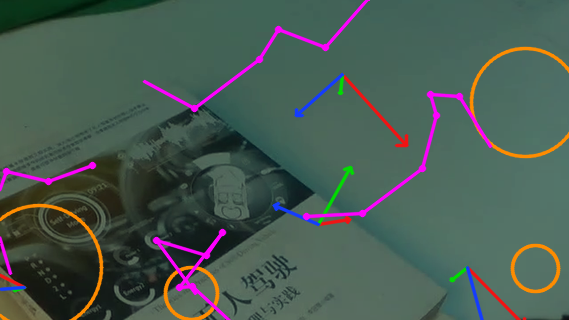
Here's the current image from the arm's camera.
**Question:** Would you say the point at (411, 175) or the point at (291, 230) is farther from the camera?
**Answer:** My answer is the point at (411, 175).

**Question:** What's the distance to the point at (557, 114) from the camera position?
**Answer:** Maybe 616 mm.

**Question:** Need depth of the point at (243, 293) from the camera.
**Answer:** About 412 mm from the camera.

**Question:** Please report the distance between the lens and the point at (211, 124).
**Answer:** Roughly 505 mm from the viewpoint.

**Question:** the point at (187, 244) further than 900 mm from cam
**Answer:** No.

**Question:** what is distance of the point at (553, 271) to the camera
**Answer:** Maybe 490 mm.

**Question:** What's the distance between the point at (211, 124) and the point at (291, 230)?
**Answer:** Looks like 97 mm.

